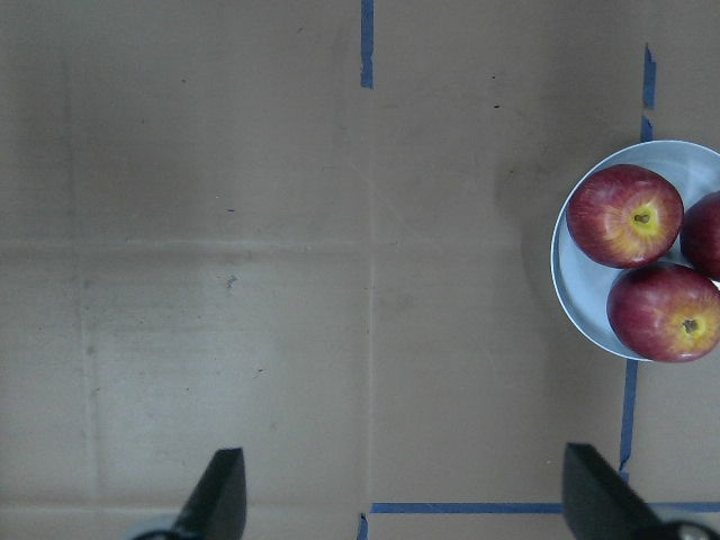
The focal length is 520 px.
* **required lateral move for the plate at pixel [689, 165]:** right
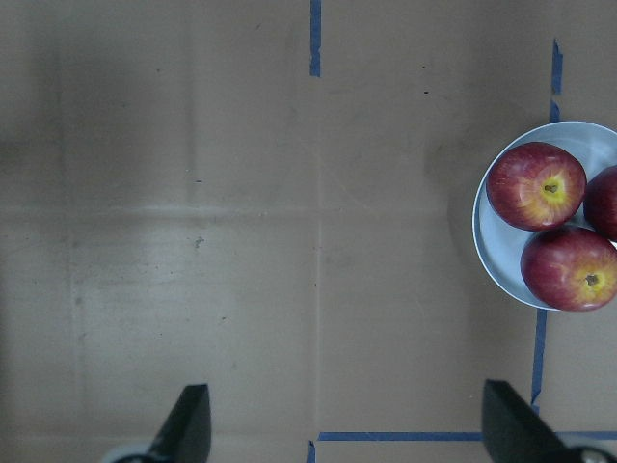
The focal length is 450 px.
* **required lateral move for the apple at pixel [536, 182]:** right
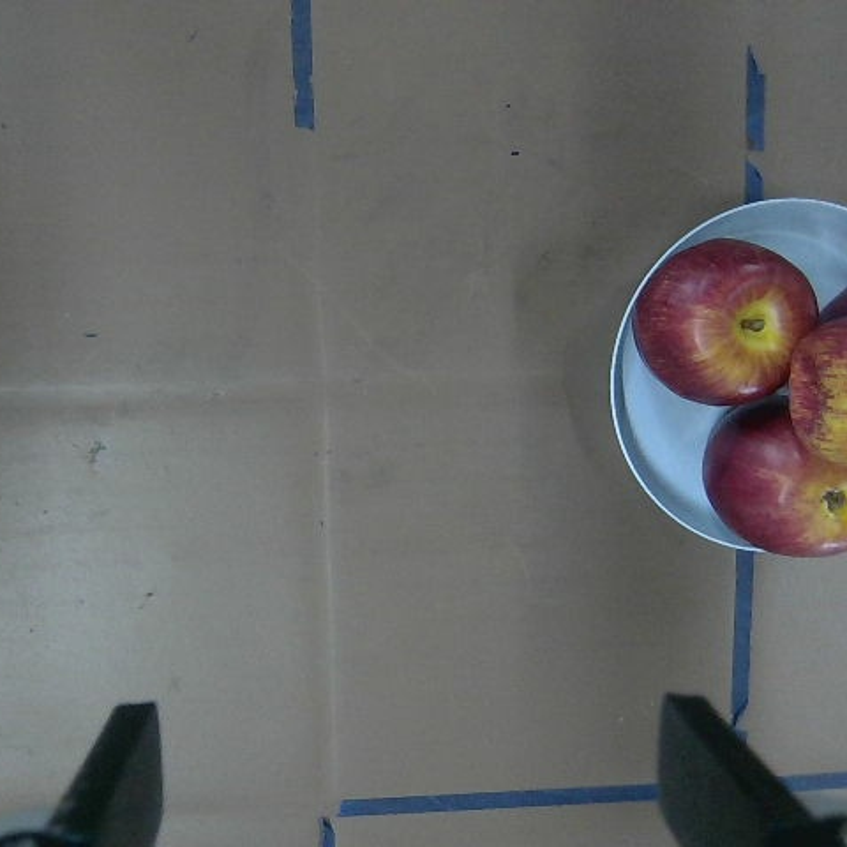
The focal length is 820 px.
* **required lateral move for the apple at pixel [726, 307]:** right
